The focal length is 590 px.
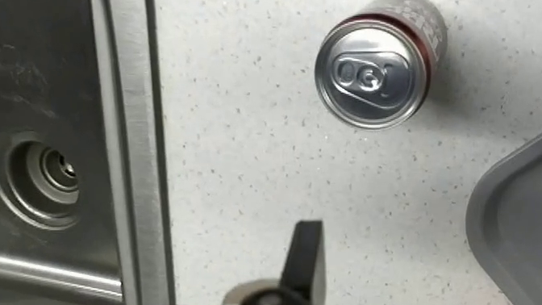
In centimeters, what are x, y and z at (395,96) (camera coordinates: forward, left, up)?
(27.8, -5.9, 2.7)

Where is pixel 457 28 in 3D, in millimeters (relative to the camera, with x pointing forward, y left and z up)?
(355, -114, 77)

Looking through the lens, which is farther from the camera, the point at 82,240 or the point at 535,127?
the point at 82,240

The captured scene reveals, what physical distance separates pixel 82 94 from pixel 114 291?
0.695 feet

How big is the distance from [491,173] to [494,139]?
0.081ft

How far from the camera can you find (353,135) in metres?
0.403

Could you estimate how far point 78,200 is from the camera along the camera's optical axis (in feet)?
2.262

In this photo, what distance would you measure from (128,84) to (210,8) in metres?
0.086

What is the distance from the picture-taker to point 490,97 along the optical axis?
0.362 meters

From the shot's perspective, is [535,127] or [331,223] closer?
[535,127]

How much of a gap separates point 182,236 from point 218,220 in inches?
1.42

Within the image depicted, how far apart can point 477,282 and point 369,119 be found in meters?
0.193

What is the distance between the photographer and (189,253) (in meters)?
0.487

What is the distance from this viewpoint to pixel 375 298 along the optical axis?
44.3cm

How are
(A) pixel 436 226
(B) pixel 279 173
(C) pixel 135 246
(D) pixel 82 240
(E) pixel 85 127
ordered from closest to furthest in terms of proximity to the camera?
1. (A) pixel 436 226
2. (B) pixel 279 173
3. (C) pixel 135 246
4. (E) pixel 85 127
5. (D) pixel 82 240

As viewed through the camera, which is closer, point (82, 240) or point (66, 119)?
point (66, 119)

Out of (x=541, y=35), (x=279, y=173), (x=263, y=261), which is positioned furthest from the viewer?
(x=263, y=261)

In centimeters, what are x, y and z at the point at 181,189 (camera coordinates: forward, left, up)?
(46.6, 6.6, -2.8)

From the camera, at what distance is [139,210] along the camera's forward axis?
48.2 centimetres

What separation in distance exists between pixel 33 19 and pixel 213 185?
0.278m

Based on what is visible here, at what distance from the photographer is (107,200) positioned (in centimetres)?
66.7

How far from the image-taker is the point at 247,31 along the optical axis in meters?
0.403

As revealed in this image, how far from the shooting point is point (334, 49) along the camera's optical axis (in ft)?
0.925
